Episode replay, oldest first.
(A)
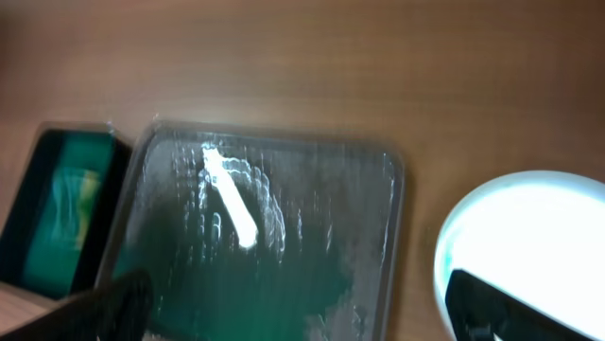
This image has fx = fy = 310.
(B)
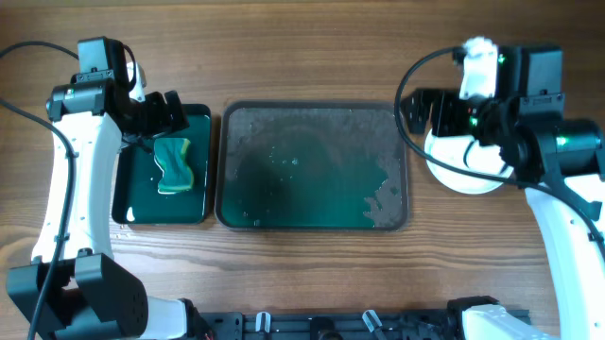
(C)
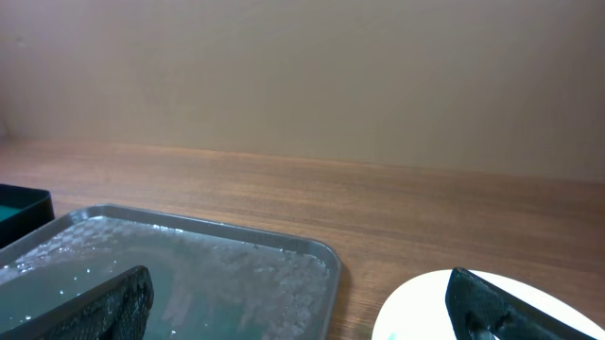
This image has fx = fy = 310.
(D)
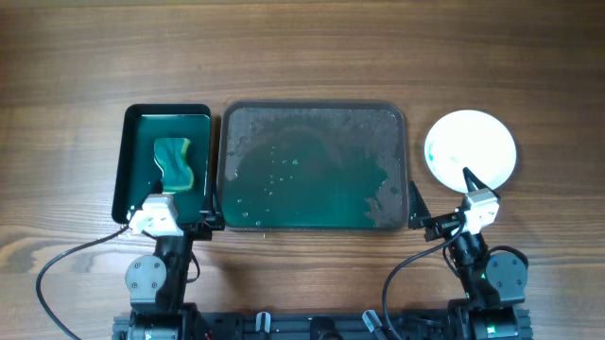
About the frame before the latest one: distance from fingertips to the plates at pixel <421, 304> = 24.4 cm
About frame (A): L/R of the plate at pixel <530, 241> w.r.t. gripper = right
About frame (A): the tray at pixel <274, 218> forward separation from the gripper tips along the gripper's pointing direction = 26.4 cm
